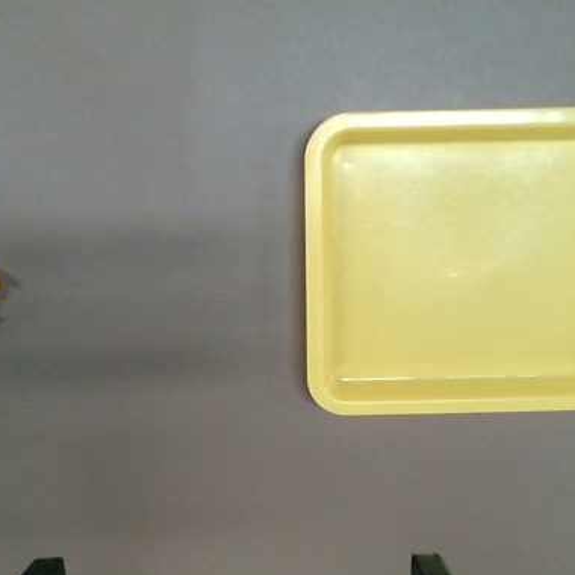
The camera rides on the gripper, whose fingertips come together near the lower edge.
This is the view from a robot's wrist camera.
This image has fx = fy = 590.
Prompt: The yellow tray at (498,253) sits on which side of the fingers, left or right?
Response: The answer is right.

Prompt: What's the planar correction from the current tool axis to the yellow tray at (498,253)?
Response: It's 21.2 centimeters right and 10.7 centimeters up.

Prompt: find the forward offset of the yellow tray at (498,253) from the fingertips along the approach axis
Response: 37.6 centimeters along the approach axis.

